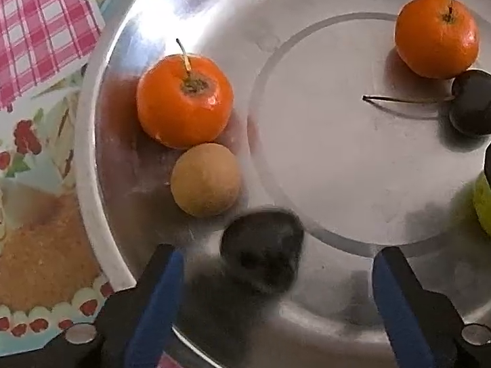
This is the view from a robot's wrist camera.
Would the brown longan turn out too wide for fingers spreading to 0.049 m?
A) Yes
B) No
B)
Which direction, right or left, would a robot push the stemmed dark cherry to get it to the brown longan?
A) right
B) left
B)
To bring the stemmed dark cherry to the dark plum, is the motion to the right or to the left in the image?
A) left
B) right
A)
